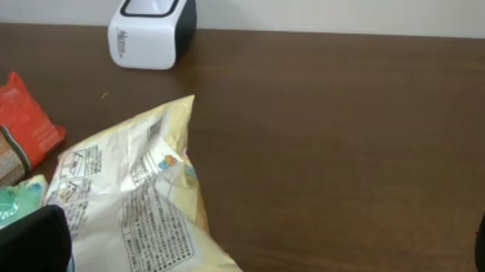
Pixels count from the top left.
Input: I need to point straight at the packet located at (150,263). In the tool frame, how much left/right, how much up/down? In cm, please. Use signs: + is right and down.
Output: [-6.6, 11.6]
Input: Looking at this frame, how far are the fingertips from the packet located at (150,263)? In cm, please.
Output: 16.2
